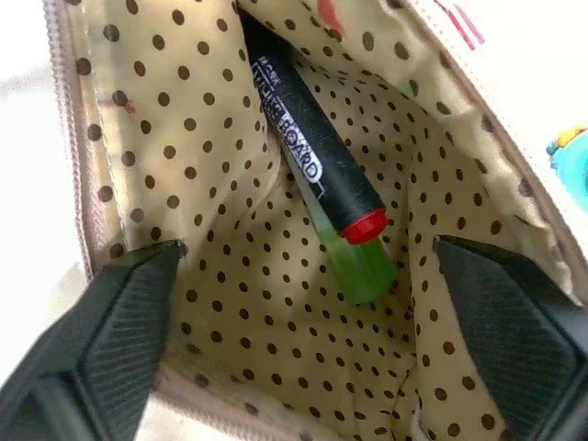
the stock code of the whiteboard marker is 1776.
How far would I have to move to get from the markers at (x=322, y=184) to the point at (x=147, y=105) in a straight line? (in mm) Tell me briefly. Close to 63 mm.
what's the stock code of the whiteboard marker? 1776
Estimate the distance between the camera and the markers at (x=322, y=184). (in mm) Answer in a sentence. I'd say 129 mm.
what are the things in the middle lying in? an open polka dot fabric pouch
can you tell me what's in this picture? a black whiteboard marker with a red end and a green item beside it sit inside an open beige zip pouch with dark dots, with two dark gripper fingers at the edges.
